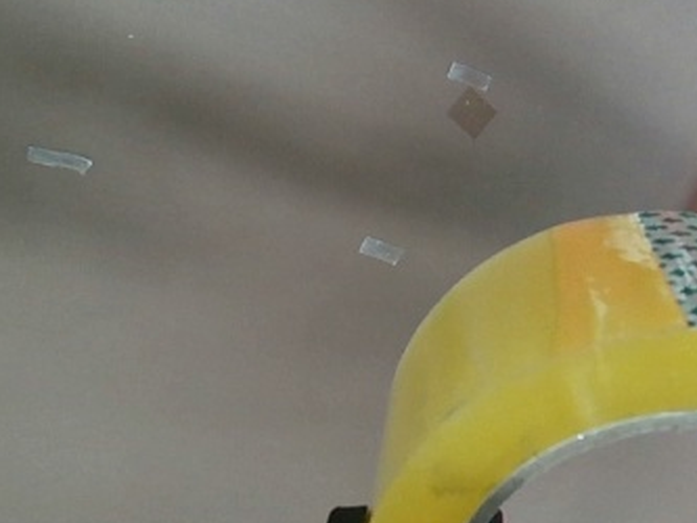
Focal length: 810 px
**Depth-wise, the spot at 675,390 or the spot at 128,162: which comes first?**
the spot at 675,390

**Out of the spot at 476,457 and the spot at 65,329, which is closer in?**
the spot at 476,457

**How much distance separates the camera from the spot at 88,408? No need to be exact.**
55 cm

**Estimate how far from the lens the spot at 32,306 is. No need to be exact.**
50 cm

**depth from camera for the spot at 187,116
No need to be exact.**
48 cm

